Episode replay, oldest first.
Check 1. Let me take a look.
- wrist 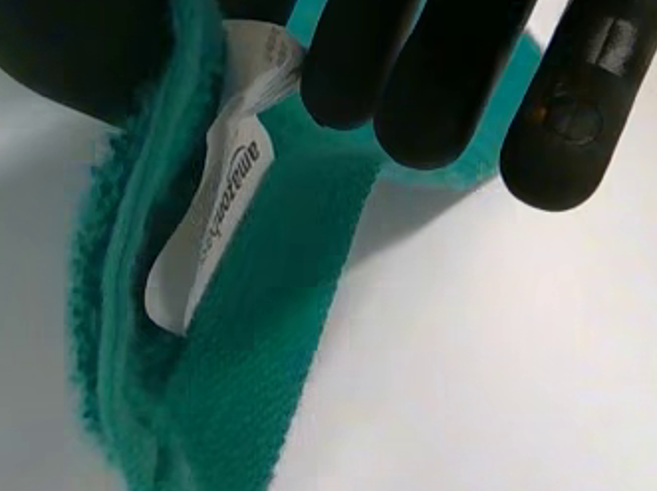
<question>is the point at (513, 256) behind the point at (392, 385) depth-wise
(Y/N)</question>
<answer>Y.</answer>
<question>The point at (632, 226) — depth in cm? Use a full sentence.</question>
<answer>Seen from the camera, the point at (632, 226) lies at a depth of 40.1 cm.</answer>
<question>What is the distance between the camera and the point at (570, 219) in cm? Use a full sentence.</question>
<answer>The camera sees the point at (570, 219) at a depth of 36.6 cm.</answer>
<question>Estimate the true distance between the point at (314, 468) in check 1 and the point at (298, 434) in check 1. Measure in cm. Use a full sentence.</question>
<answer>The segment joining the point at (314, 468) in check 1 and the point at (298, 434) in check 1 has a length of 1.0 cm.</answer>
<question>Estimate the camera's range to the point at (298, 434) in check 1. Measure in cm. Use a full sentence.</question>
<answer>The range from the camera to the point at (298, 434) in check 1 is 23.2 cm.</answer>
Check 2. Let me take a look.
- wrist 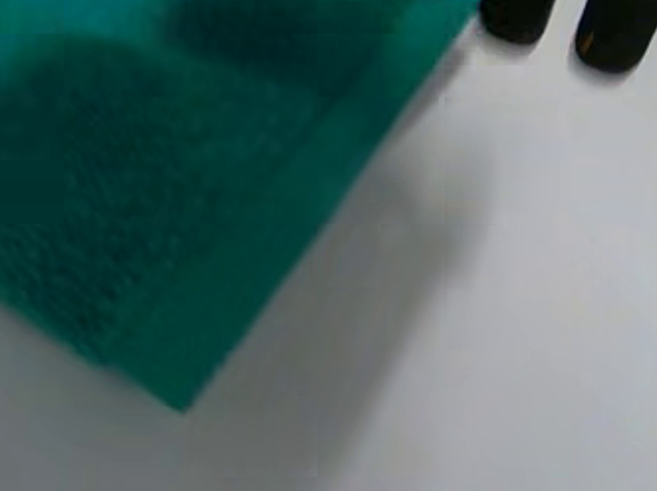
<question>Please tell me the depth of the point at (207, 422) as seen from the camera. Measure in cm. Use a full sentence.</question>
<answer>The depth of the point at (207, 422) is 15.8 cm.</answer>
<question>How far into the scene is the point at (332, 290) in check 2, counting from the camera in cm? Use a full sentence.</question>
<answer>The camera's distance to the point at (332, 290) in check 2 comes out to 19.2 cm.</answer>
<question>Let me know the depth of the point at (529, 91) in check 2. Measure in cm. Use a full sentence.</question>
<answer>The point at (529, 91) in check 2 lies at roughly 29.3 cm from the camera.</answer>
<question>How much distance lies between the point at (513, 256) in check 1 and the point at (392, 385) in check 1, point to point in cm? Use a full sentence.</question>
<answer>The point at (513, 256) in check 1 and the point at (392, 385) in check 1 sit about 9.5 cm from each other.</answer>
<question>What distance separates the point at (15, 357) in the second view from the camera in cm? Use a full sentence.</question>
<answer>The depth of the point at (15, 357) in the second view is 14.6 cm.</answer>
